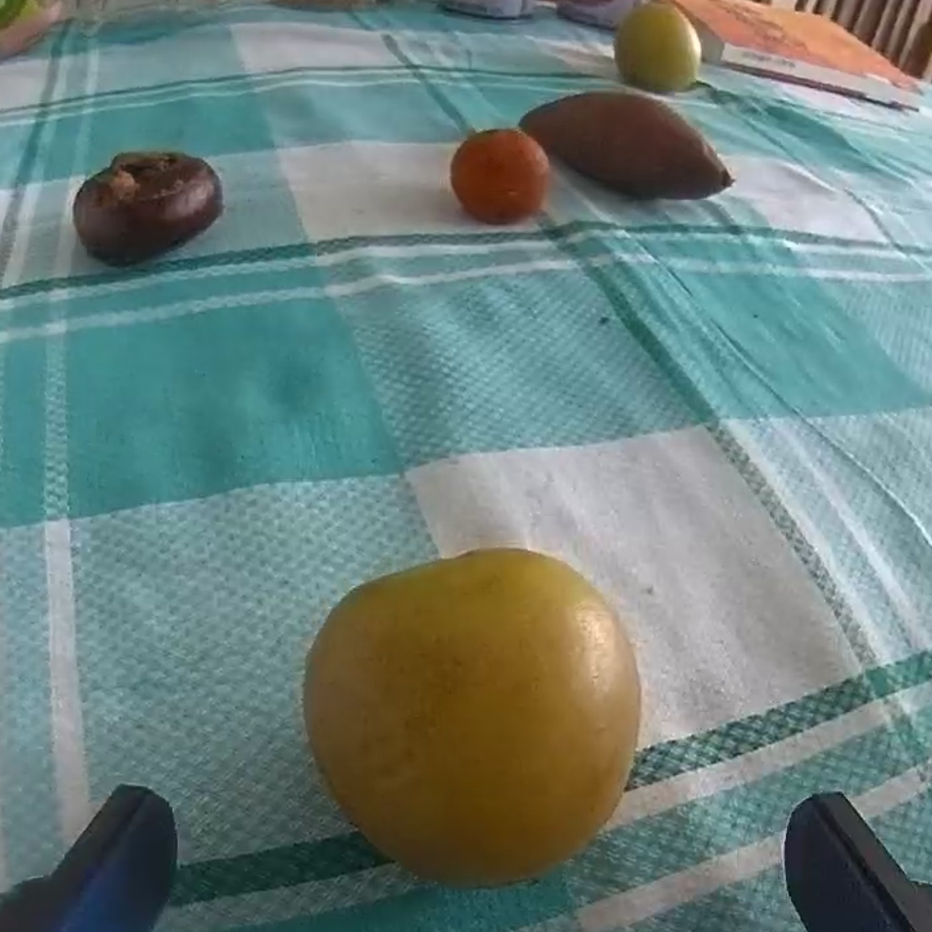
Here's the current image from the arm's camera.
1. A time-of-flight sensor at the camera times light round trips. Which gives the longer round trip: the yellow fruit at 467,690 or the yellow-green round fruit at 657,42?
the yellow-green round fruit
2. Taking x as the pixel column, increasing rightward, which object would argmax over x return: the yellow-green round fruit at 657,42 or the orange at 496,173?
the yellow-green round fruit
3. If the photo were rotated 180 degrees, which side of the orange at 496,173 would the yellow-green round fruit at 657,42 be on, right or left?
left
4. Would the orange at 496,173 need a longer hook than the yellow-green round fruit at 657,42 to pull it in to the camera?
no
5. Suppose a depth sensor read the yellow fruit at 467,690 as exactly as far away as the orange at 496,173, and the reading for the orange at 496,173 was accurate. Was the reading for the yellow fruit at 467,690 too high or too low?
too high
